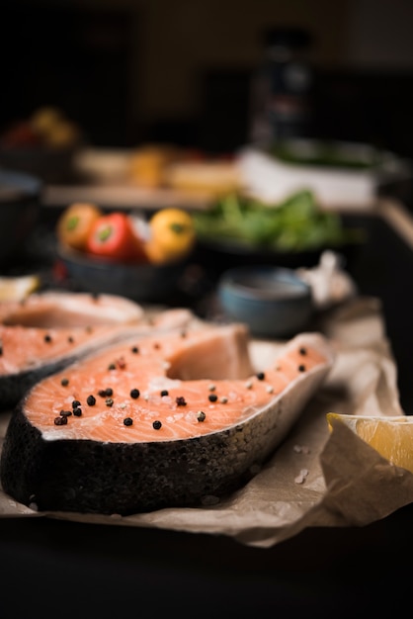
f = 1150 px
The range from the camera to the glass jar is 1.480 m.
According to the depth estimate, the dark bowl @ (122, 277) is 1.014 m from the camera.
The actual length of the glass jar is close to 0.155 m.
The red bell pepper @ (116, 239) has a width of 0.056 m.
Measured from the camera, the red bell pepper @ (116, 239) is 1.025 m away.
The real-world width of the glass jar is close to 0.080 m.
